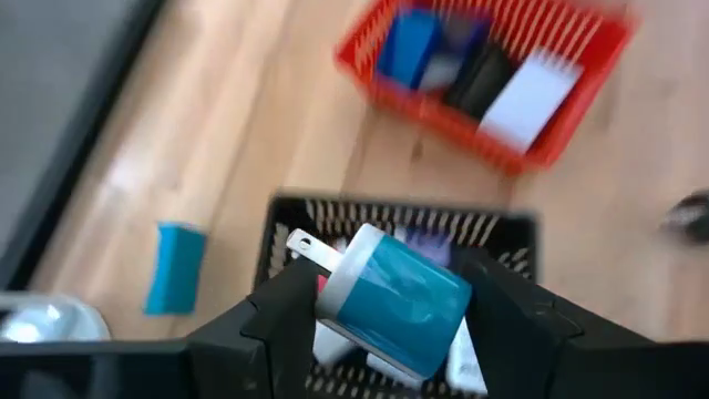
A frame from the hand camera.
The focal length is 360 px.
Query: In the real world, how wide is the small blue plug block at pixel (183, 242) (cm)? Return JSON.
Result: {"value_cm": 3.2}
Query: Along whichever side is longest, how long is the small blue plug block at pixel (183, 242) (cm)? Return JSON.
Result: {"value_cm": 6.0}
